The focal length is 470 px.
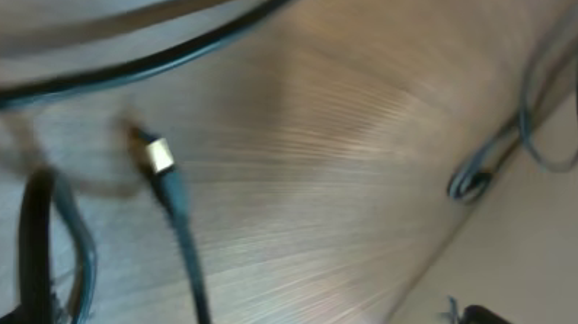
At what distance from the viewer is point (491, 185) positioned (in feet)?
2.563

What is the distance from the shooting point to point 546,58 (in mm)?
483

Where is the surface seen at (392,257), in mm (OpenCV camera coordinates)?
(123, 115, 570)

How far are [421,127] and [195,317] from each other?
20.2 cm

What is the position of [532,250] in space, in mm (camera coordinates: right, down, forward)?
(400, 147, 795)

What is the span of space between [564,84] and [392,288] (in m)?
0.375

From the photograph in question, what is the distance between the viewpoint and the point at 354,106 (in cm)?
24.7

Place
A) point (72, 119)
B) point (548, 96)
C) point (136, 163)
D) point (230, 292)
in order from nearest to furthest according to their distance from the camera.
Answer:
point (72, 119) < point (136, 163) < point (230, 292) < point (548, 96)

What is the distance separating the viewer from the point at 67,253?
0.161 m

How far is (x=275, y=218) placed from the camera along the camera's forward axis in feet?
0.868

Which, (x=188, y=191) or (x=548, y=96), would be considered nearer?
(x=188, y=191)

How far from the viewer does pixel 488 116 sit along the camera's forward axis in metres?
0.466

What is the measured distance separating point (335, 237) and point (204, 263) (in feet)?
0.485

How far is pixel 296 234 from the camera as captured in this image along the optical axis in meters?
0.300

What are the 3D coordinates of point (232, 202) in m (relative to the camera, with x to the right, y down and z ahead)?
(-0.027, 0.019, 0.221)

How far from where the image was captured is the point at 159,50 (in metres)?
0.135

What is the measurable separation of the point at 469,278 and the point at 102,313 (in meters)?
0.775

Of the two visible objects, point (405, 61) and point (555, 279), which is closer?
point (405, 61)

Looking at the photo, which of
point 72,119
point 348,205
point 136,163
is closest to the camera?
point 72,119

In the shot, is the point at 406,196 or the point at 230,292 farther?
the point at 406,196

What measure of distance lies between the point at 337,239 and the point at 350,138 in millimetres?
125

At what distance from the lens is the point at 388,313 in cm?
86.1

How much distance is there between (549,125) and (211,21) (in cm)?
78.0
